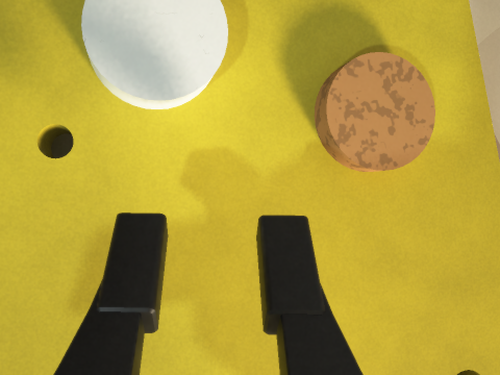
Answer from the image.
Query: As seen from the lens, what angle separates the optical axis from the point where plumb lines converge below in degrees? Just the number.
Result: 15
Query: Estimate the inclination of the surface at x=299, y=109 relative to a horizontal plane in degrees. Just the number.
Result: 0
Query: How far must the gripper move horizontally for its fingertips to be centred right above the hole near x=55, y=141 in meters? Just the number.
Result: 0.04
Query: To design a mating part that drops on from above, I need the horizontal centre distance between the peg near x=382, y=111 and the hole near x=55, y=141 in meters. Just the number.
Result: 0.09
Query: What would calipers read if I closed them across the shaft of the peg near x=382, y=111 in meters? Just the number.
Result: 0.03
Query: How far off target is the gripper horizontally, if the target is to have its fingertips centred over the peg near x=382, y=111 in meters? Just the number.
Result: 0.06
